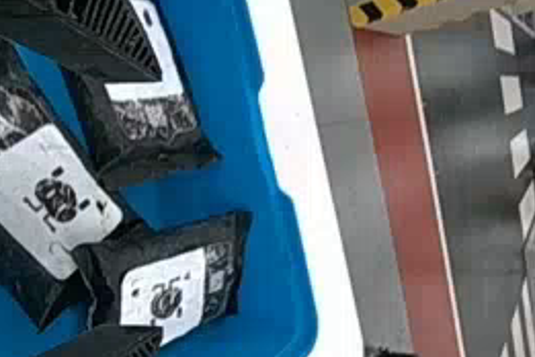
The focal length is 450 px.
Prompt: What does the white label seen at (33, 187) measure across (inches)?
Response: roughly 2.3 inches

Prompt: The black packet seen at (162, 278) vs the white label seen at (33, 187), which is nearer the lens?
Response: The white label, by the look of it.

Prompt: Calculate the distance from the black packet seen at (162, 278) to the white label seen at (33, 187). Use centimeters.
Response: 8.8 centimeters

